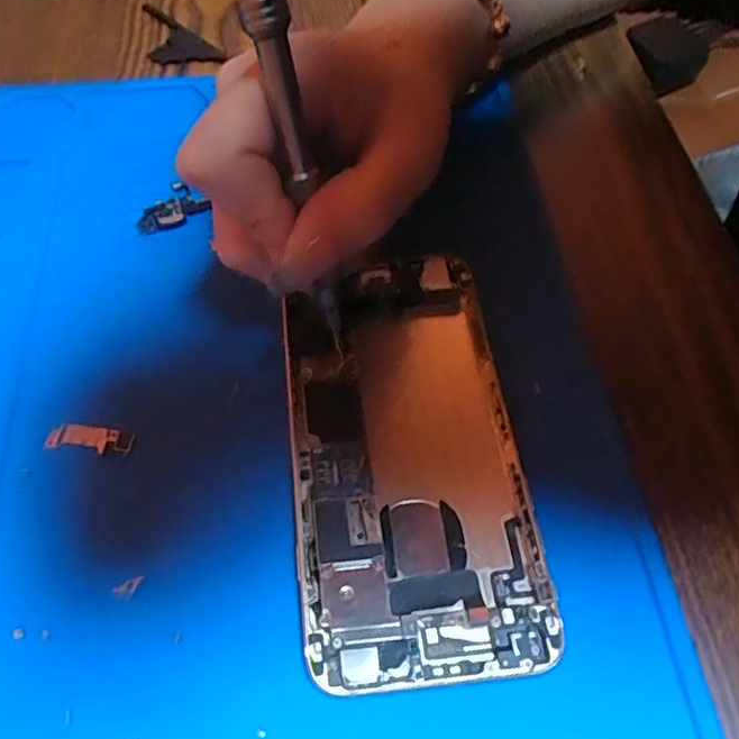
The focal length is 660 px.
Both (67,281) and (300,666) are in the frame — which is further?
(67,281)

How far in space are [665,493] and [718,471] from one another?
0.019 meters

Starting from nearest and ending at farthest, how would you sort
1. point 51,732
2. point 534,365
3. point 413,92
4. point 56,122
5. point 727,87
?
point 51,732, point 413,92, point 534,365, point 56,122, point 727,87

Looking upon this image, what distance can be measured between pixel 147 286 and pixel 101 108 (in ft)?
0.330

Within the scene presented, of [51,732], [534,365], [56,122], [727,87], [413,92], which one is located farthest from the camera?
[727,87]

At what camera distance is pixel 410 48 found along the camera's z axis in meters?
0.198

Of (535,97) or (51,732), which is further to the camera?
(535,97)

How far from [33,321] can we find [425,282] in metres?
0.135

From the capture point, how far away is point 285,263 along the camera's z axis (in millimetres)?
167

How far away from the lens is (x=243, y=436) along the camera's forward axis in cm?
20.2

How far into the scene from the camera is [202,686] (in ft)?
0.541

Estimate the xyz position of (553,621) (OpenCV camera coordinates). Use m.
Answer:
(0.047, 0.065, 0.171)

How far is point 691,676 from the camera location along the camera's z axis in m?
0.172

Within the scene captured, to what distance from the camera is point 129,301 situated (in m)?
0.231

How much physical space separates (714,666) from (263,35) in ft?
0.630

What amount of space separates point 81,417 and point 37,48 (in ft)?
0.710

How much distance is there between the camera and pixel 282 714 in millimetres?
163

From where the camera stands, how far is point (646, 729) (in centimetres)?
16.6

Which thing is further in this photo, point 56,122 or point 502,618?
point 56,122

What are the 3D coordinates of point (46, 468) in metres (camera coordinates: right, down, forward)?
(-0.096, 0.030, 0.193)

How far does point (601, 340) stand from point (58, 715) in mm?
191

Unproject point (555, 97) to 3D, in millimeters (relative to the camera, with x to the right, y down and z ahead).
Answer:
(83, -122, 296)

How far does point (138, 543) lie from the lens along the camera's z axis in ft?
0.604
